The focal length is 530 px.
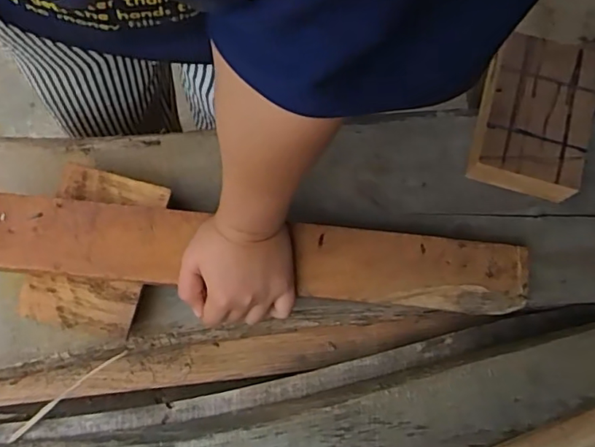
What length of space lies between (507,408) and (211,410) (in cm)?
28.9

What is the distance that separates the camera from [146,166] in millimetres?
578

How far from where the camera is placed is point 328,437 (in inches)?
19.64

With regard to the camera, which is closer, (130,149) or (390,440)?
(390,440)

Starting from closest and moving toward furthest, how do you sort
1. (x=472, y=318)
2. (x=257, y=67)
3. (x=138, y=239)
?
(x=257, y=67)
(x=138, y=239)
(x=472, y=318)

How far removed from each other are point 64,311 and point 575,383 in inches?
19.40

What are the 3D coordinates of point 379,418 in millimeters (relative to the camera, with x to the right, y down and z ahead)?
(78, 186, 503)

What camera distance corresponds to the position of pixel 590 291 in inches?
22.46

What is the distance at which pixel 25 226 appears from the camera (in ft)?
1.569

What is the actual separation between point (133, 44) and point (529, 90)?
15.69 inches

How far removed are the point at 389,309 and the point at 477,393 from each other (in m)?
0.115

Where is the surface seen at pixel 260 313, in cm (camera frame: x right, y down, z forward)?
(-3.5, 8.5, 49.6)

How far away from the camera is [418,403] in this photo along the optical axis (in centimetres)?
50.7

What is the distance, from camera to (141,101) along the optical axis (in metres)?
0.749

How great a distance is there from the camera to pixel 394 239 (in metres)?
0.530

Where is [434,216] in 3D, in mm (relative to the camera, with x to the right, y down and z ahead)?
(146, -7, 573)

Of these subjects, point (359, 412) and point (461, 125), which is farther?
point (461, 125)

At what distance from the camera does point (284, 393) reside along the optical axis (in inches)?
21.03

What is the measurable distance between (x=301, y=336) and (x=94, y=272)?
22.7cm

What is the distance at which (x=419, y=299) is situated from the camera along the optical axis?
52.0 centimetres

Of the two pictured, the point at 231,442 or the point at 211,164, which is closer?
the point at 231,442

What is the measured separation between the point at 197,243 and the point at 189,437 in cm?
18.7

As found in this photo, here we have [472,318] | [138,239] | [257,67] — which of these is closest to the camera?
[257,67]
